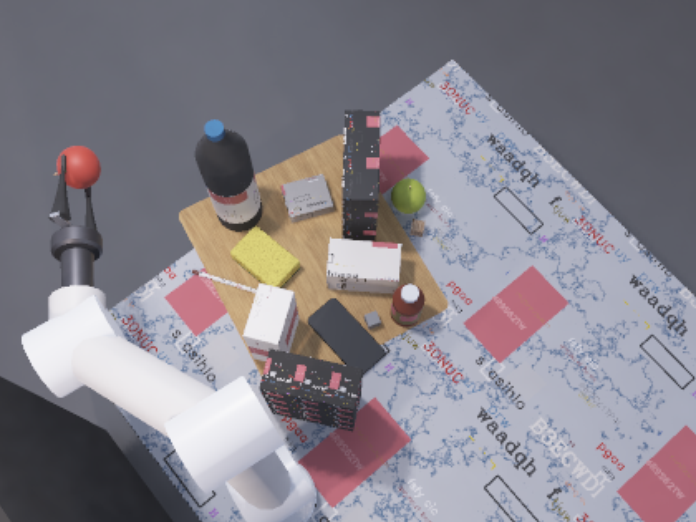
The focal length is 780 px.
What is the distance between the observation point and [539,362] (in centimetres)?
141.1

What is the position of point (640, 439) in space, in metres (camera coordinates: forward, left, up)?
(1.362, -0.515, -0.315)

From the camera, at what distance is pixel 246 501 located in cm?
112.5

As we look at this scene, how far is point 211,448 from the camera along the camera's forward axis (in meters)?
0.85

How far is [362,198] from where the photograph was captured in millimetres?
1301

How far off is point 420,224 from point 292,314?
315mm

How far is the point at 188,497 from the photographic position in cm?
132.8

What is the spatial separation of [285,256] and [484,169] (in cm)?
43.4

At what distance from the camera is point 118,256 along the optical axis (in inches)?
84.40

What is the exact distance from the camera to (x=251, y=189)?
4.522ft

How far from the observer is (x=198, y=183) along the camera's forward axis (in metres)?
2.22

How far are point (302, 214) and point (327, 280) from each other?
149mm

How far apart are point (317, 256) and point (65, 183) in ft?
1.69

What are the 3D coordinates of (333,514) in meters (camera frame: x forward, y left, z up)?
(1.318, 0.024, -0.430)

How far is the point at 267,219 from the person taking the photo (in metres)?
1.51

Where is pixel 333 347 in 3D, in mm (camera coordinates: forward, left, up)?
(1411, 26, -156)
